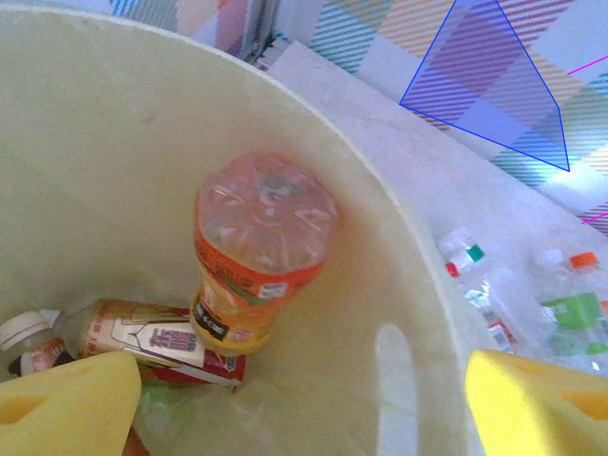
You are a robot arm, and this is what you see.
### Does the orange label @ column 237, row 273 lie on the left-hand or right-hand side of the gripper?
left

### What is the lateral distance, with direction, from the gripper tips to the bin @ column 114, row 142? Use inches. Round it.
4 inches left

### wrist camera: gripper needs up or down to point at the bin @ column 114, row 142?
up

